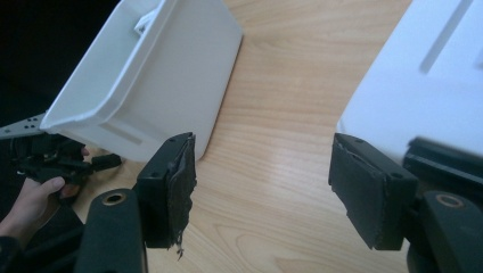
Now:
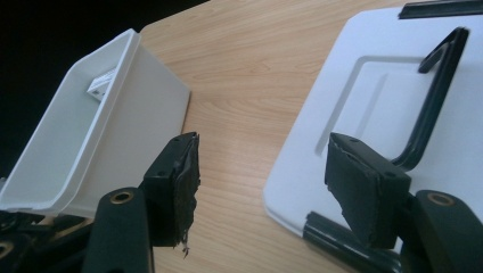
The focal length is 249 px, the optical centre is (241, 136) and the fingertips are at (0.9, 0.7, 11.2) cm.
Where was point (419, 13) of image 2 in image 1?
out of view
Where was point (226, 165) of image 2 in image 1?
[284, 103]
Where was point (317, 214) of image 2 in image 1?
[425, 140]
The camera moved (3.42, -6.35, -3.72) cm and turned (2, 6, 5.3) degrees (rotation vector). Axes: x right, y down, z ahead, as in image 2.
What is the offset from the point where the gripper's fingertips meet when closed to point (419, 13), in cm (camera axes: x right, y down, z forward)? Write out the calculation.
Match in image 1: out of view, so can't triangulate
Depth by eye ≈ 22.5 cm
Right of the camera ≈ 16.4 cm
Down from the camera ≈ -11.3 cm
Offset = (right, down, depth) - fingertips = (16.4, -11.3, 22.5) - (0.9, 0.7, 11.2) = (15.5, -12.0, 11.3) cm
Between the fingers? no
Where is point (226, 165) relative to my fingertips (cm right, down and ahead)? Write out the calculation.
Match in image 1: (284, 103)
Lens distortion: small
Without the rotation = (284, 103) rotated by (-2, -6, -5.3) degrees = (255, 110)
Disparity in y = 110 - 165 = -55 px
Pixels from centre = 110 - 136 = -26 px
Depth = (focal length · move down - pixels from centre · move ahead) / disparity = (249 · (-6.35) - (-26) · (-3.72)) / (-55) = (-1581.15 - 96.72) / (-55) = -1677.87 / (-55) = 30.5 cm
Right of the camera = (x - centre x) · depth / focal length = (226 - 241) · 30.5 / 249 = -1.8 cm
Down from the camera = (y - centre y) · depth / focal length = (165 - 136) · 30.5 / 249 = 3.6 cm
Offset = (right, down, depth) - fingertips = (-1.8, 3.6, 30.5) - (0.9, 0.7, 11.2) = (-2.7, 2.9, 19.3) cm
Between the fingers? no
